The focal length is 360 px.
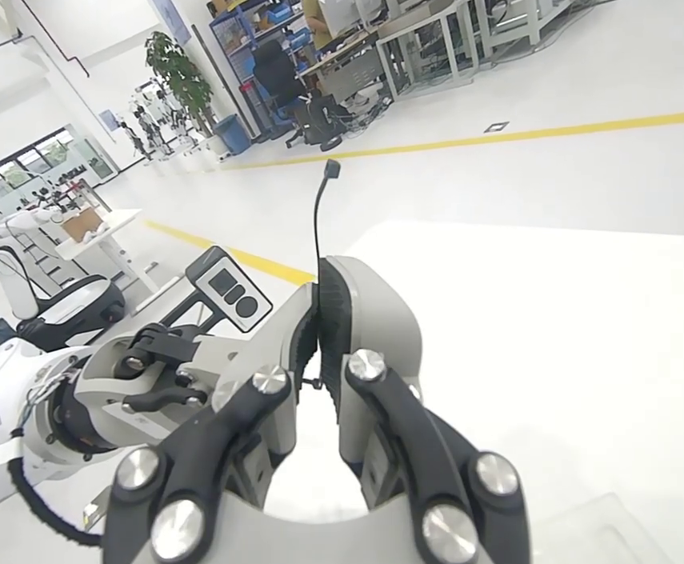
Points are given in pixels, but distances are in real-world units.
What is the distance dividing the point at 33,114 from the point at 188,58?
2.790 meters

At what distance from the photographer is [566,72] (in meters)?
2.633

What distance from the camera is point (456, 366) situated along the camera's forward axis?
1.328 ft

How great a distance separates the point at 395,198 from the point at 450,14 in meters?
2.229

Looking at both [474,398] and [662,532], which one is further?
[474,398]

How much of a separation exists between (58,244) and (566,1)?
4.768 metres

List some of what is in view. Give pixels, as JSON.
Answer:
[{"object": "zip tie", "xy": [318, 216]}]

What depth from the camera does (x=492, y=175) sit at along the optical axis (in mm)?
2050

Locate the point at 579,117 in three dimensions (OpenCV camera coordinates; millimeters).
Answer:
(1333, -935, 2117)

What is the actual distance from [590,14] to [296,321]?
4.593m

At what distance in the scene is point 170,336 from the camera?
0.184 m

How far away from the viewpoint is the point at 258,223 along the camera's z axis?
3.004 meters

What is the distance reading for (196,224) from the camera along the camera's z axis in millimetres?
3689

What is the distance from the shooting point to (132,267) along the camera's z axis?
8.520 feet

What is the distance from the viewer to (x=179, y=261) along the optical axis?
3.055m

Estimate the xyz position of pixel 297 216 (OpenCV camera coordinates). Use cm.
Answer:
(-36.2, -51.1, 276.7)

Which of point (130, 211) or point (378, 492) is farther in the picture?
point (130, 211)
